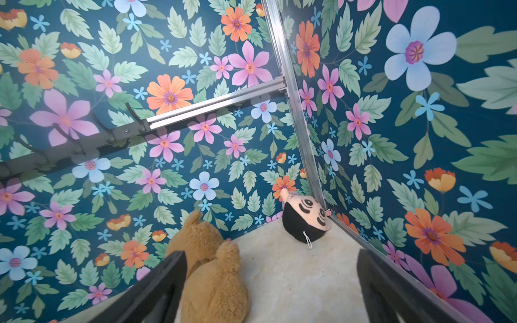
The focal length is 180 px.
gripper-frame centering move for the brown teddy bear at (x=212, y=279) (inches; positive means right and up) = [-3.6, -8.5]
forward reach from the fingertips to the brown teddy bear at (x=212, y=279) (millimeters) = 120
